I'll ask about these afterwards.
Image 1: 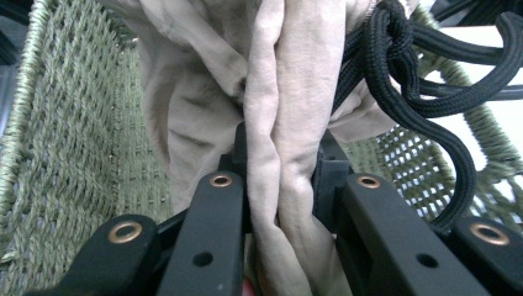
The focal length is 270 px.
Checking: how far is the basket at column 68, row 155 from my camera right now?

about 16.1 cm

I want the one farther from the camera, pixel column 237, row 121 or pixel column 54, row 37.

pixel column 54, row 37

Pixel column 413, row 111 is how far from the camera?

about 9.2 cm

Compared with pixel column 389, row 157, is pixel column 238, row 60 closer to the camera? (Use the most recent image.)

yes

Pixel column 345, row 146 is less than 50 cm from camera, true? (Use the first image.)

yes

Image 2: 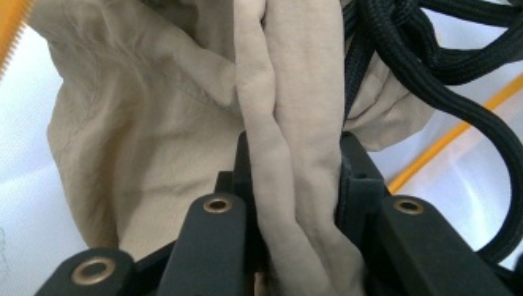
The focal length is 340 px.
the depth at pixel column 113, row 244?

about 14.0 cm

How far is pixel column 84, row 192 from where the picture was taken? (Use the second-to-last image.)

about 17.5 cm

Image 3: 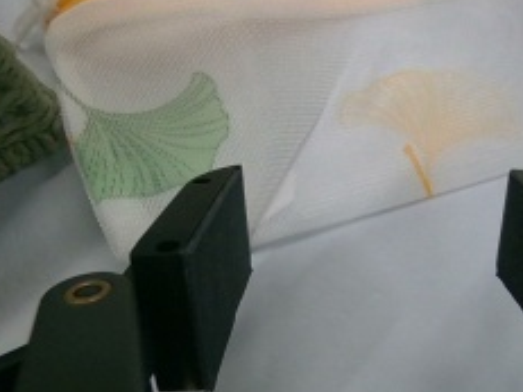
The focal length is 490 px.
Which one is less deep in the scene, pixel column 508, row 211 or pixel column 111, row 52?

pixel column 508, row 211

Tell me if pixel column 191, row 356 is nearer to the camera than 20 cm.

yes

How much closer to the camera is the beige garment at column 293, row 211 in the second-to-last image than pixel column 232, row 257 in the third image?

2.2 cm

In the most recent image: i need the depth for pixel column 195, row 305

about 7.8 cm

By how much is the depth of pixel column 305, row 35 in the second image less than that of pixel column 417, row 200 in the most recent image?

5.6 cm

